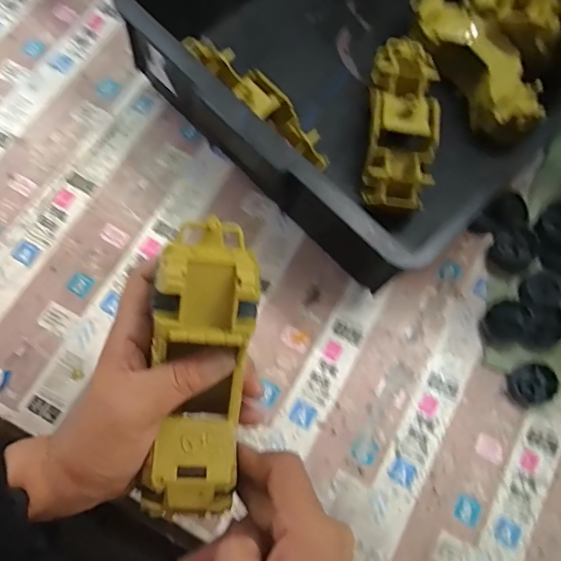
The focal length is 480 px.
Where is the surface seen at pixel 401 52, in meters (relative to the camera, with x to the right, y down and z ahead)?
(0.117, -0.222, 0.507)

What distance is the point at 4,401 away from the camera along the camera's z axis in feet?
1.231

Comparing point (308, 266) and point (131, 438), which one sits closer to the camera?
point (131, 438)

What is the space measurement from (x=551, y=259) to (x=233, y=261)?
35.2cm

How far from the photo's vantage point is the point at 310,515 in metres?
0.246

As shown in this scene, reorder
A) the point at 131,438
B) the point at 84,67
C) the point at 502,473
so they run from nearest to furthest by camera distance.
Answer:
the point at 131,438 < the point at 502,473 < the point at 84,67

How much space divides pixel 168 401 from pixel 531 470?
332 mm

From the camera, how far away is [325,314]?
44.2 centimetres

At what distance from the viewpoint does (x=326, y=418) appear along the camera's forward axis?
1.340ft

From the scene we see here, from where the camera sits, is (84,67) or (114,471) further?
(84,67)

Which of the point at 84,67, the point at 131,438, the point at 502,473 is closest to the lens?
the point at 131,438

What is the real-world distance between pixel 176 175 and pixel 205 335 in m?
0.267

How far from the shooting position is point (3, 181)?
0.446m

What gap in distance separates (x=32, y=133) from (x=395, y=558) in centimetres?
50.4

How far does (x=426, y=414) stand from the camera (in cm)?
42.1

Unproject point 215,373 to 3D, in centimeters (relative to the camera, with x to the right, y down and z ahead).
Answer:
(-3.7, 5.2, 26.2)

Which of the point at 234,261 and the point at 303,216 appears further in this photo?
the point at 303,216

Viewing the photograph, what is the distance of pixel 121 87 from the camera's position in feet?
1.635

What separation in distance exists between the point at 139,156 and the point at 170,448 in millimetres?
310

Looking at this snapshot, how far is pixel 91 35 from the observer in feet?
1.705

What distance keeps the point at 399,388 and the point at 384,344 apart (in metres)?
0.041

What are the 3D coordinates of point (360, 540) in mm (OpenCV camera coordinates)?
(64, 209, 377)

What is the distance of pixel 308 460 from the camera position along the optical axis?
39.6 centimetres
